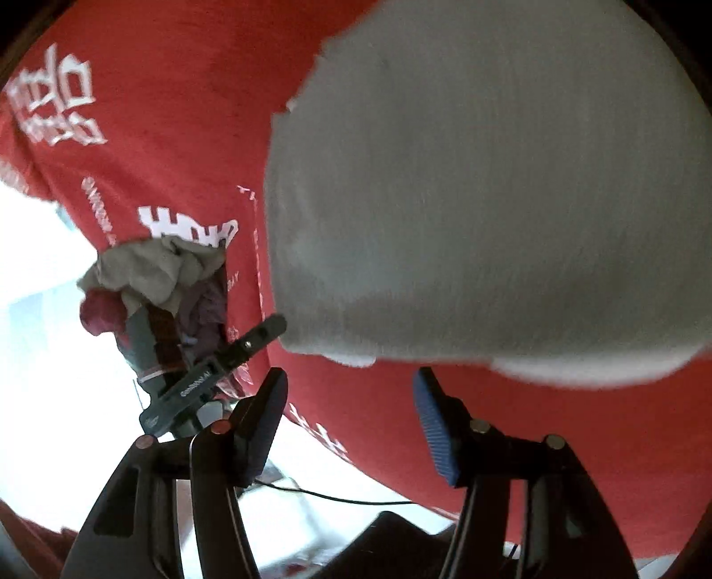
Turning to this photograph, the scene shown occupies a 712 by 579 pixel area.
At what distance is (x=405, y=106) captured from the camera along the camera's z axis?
0.118 metres

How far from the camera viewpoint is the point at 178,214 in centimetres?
53.4

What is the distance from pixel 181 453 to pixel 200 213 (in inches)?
24.00

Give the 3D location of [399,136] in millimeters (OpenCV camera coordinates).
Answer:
(27, -89, 126)

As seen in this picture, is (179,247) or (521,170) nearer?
(521,170)

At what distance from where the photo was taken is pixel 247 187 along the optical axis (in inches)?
17.92

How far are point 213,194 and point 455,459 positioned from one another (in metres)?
0.568

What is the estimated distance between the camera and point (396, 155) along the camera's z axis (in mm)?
130

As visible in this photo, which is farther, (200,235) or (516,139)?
(200,235)

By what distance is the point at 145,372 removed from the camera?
0.178 metres

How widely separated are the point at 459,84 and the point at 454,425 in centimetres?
14.1

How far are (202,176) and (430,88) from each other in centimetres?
44.0

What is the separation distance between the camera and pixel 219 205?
516 mm

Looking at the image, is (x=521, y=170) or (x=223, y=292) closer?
(x=521, y=170)

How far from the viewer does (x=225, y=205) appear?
0.521 meters

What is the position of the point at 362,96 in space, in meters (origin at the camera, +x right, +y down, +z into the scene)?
(0.009, -0.136, 0.143)

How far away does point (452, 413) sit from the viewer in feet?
0.265
